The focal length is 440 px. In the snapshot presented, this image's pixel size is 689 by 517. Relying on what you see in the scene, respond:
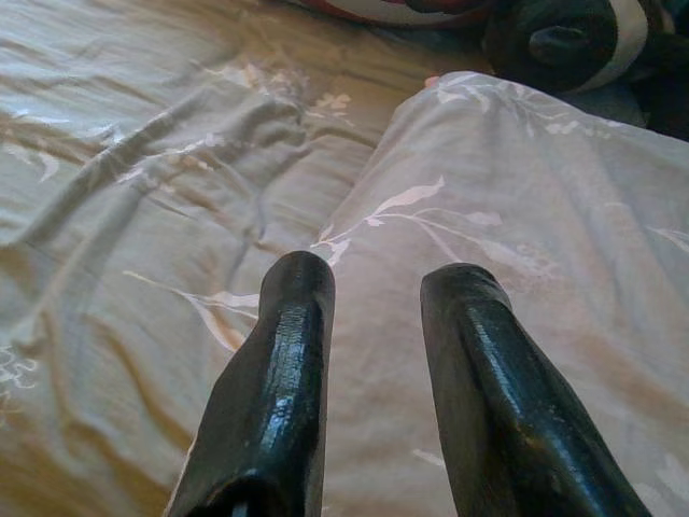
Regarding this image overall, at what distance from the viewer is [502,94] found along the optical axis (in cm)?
45.1

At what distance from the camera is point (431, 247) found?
302mm

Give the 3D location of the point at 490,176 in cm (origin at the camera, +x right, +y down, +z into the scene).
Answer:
(12.2, -6.8, 36.3)

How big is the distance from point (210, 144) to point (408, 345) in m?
0.335

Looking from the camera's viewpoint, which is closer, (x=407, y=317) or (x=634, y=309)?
(x=407, y=317)

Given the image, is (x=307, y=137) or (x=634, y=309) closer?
(x=634, y=309)

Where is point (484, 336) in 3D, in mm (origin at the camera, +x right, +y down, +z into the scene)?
(22, 13, 69)

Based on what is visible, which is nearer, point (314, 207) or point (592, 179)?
point (592, 179)

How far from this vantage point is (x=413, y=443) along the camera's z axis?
22.6 centimetres

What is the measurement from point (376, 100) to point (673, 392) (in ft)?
1.532

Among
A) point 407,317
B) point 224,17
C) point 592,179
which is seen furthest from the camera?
point 224,17

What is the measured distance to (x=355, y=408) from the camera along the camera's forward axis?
230 millimetres

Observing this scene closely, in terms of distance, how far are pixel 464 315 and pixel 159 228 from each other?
378 millimetres

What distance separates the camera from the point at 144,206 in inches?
16.09

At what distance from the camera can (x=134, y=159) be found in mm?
435

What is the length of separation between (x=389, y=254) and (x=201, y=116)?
0.325 m

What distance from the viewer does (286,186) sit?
0.475 metres

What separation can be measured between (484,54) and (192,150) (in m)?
0.470

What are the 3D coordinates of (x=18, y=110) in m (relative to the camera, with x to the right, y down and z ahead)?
(-0.336, -0.151, 0.441)

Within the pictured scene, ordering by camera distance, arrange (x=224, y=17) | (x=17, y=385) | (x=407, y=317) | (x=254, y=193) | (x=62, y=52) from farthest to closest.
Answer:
1. (x=224, y=17)
2. (x=62, y=52)
3. (x=254, y=193)
4. (x=17, y=385)
5. (x=407, y=317)

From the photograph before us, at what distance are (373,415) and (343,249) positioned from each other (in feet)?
0.383

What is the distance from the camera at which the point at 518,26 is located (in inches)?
21.09

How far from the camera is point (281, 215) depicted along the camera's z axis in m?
0.447
